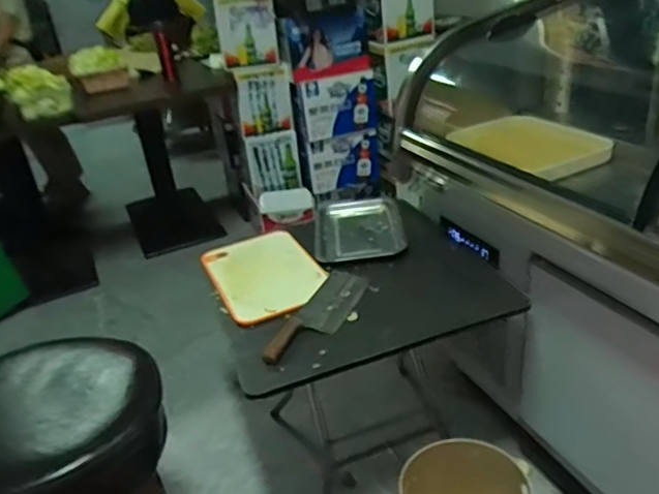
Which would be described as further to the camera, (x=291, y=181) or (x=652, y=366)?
(x=291, y=181)

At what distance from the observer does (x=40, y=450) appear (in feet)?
3.238

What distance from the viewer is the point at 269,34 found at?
6.747 ft

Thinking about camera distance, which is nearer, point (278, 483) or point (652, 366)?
point (652, 366)

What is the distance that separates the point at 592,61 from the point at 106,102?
1669 mm

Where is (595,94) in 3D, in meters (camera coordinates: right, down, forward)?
(0.676, -0.388, 1.465)

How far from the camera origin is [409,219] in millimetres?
1472

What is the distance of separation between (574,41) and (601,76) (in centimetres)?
11.1

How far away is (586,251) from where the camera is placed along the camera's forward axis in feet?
3.595

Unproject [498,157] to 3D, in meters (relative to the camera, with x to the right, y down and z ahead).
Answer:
(0.400, -0.212, 1.368)

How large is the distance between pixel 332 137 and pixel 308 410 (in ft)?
3.598

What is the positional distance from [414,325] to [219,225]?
1.683 metres

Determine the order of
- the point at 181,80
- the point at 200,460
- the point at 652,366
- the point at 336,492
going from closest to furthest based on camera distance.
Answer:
the point at 652,366
the point at 336,492
the point at 200,460
the point at 181,80

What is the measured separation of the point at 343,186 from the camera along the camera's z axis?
235.9 centimetres

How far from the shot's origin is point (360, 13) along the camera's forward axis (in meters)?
2.052

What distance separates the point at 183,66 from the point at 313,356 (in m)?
1.541

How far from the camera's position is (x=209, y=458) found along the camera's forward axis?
1507 millimetres

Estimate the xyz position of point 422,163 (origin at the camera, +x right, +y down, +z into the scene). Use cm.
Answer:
(23.3, -20.8, 144.1)

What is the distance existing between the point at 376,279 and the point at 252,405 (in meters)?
0.634

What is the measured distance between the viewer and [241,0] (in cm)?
195.3

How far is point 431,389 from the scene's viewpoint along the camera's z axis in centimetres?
149.7

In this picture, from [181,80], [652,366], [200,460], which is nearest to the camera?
[652,366]

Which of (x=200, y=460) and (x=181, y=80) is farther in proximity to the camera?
(x=181, y=80)
